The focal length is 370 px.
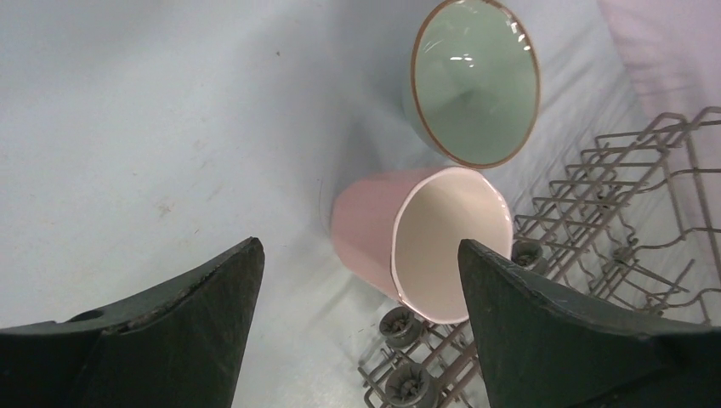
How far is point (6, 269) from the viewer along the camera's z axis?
19.7 cm

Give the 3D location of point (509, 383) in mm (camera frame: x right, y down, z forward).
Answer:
(39, 48, 97)

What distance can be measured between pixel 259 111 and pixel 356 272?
0.418ft

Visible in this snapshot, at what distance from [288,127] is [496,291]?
19.5cm

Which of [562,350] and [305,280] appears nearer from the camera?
[562,350]

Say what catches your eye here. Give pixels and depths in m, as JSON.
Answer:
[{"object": "mug", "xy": [425, 246], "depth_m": 0.236}, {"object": "pale green bowl", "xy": [477, 80], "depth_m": 0.303}]

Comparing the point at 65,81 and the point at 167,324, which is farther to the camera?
the point at 65,81

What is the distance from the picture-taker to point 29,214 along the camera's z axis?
0.654 feet

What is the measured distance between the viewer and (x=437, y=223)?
23.5 cm

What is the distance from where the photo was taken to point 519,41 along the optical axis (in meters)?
0.273

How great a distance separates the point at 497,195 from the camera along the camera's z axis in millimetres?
199

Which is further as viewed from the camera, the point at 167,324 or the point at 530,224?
the point at 530,224

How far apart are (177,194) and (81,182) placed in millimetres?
50

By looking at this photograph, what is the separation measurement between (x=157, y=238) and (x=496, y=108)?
265 mm

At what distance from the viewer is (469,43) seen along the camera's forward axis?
27.9 centimetres

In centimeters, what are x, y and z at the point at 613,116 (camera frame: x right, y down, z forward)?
(29.5, -10.4, 42.6)

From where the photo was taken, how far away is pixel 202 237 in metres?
0.239

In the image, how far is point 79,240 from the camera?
0.210m
